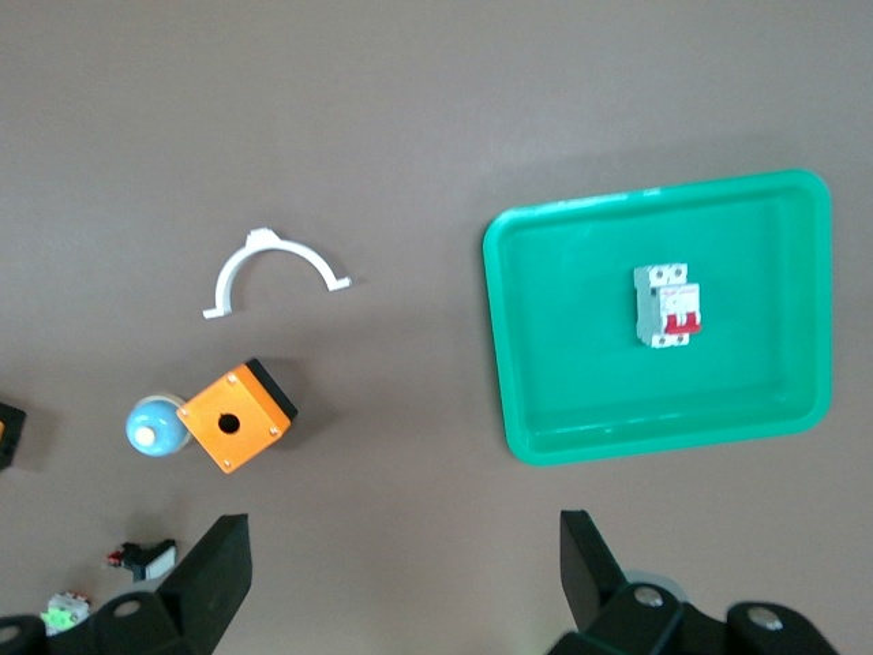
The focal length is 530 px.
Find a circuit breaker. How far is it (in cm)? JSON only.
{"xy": [669, 300], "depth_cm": 47.9}
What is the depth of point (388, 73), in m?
0.503
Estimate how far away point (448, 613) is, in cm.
61.2
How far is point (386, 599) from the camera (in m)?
0.609
